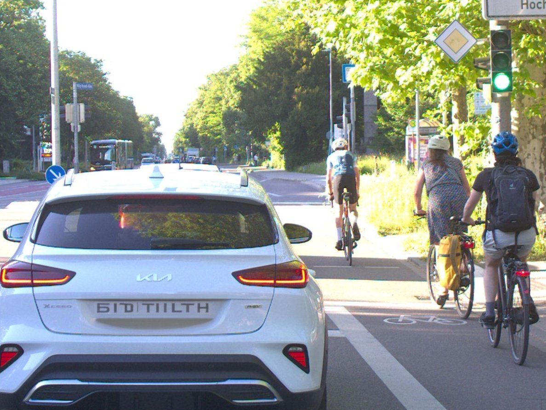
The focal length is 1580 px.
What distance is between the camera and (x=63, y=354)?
24.7 feet

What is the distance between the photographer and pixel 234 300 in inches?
298

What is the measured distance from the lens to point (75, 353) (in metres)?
7.51

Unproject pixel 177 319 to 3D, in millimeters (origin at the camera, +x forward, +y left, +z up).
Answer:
(7534, 457, -542)

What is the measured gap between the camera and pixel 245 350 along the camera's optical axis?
754cm

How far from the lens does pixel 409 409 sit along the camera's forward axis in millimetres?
9925

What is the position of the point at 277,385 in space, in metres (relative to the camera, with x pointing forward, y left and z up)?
(7.63, -0.02, -0.87)

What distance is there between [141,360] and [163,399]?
0.70 ft

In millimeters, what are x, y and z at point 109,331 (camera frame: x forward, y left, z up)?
(7384, 766, -586)

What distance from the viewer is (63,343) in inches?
297

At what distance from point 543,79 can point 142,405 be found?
15.0 metres

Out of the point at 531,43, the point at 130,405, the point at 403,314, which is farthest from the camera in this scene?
the point at 531,43

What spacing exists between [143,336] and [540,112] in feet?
56.5

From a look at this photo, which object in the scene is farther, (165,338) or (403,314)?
(403,314)

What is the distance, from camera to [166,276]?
7.53m

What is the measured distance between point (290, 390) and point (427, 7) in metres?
15.1

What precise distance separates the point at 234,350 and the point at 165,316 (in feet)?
1.20

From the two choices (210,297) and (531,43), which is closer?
(210,297)

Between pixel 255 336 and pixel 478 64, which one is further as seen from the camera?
pixel 478 64

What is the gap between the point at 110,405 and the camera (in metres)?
7.61

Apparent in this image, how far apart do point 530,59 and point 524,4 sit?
371cm

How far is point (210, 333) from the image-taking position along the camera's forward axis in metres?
7.57

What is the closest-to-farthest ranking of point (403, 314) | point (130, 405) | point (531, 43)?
point (130, 405), point (403, 314), point (531, 43)
